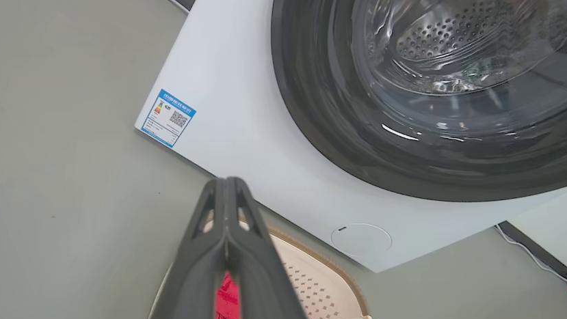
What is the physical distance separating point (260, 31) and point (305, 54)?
0.229 ft

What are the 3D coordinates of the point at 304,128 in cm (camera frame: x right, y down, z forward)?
(2.8, -4.5, 49.8)

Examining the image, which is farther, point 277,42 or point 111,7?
point 111,7

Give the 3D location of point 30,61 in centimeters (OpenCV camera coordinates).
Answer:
(-46.4, -18.2, 54.5)

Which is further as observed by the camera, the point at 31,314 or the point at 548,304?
the point at 548,304

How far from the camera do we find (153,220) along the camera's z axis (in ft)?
1.741

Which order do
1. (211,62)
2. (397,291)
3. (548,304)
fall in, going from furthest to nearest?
1. (548,304)
2. (397,291)
3. (211,62)

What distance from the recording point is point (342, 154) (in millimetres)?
520

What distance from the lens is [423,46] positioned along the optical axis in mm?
460

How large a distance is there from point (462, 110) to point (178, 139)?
44.6 cm

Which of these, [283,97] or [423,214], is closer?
[283,97]

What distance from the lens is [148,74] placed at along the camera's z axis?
738 millimetres

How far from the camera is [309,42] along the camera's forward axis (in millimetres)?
424

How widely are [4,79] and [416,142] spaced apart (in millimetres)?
671

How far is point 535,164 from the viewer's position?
49.8 cm

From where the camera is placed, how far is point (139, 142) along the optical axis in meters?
0.604

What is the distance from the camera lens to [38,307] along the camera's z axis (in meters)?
0.360

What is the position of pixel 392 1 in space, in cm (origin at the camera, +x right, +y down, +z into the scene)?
(12.9, -18.9, 41.9)

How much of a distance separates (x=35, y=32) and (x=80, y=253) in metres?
0.476

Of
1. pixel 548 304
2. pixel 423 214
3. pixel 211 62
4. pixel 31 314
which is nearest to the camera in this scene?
pixel 31 314

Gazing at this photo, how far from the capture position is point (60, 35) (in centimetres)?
63.3

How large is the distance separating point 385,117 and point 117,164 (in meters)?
0.438

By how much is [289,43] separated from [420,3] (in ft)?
0.525
